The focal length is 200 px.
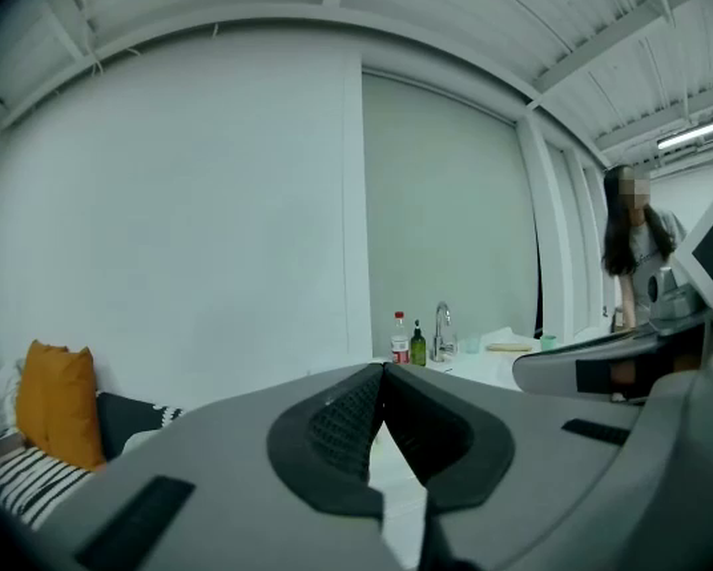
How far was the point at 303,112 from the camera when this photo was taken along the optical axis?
0.747 metres

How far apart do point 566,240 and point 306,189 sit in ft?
6.969

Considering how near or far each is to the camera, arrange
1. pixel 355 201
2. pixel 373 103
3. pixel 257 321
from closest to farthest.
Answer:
1. pixel 257 321
2. pixel 355 201
3. pixel 373 103

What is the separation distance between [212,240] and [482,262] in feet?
4.983

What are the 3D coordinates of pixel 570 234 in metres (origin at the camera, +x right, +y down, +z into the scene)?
(2.212, -0.492, 1.372)

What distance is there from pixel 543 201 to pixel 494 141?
72.5 centimetres

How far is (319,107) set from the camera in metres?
0.761

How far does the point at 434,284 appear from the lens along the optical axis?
1127mm

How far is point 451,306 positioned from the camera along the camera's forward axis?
1161 millimetres

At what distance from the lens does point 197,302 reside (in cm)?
68.2

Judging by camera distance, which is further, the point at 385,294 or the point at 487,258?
the point at 487,258

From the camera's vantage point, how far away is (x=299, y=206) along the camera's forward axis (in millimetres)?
757

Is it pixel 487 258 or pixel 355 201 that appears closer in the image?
pixel 355 201

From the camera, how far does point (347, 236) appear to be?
796mm

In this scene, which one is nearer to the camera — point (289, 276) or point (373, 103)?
point (289, 276)

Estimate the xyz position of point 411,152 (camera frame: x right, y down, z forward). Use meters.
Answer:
(0.334, -0.846, 1.082)

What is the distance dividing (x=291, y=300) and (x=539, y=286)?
6.621 ft

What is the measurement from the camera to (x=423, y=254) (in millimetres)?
1107

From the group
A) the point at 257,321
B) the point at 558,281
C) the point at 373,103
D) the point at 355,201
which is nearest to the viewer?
the point at 257,321

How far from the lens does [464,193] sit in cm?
117.7

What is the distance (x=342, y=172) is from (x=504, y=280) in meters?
1.367

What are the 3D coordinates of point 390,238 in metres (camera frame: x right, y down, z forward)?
(0.183, -0.254, 1.060)

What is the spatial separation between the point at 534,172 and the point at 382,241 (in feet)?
5.796
